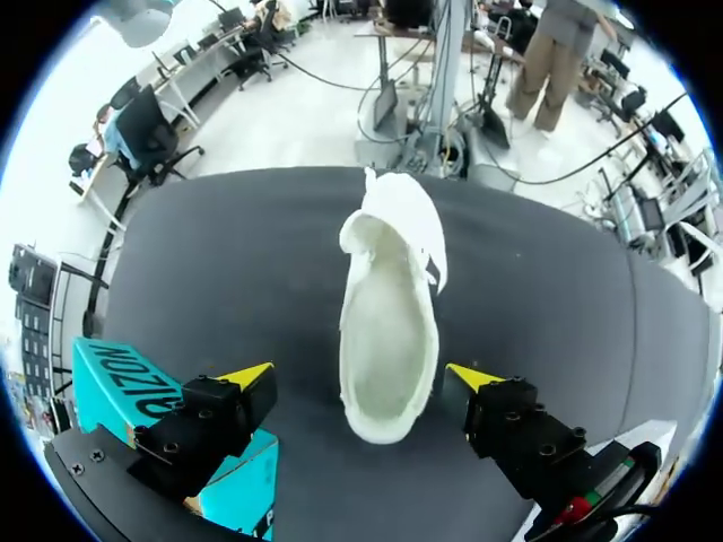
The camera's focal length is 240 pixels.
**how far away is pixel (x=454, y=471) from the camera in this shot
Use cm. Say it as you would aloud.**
Twenty-one centimetres.

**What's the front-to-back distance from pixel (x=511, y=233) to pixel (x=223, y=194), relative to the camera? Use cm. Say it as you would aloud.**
Eight centimetres.

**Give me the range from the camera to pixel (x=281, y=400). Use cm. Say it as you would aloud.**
Twenty-six centimetres.

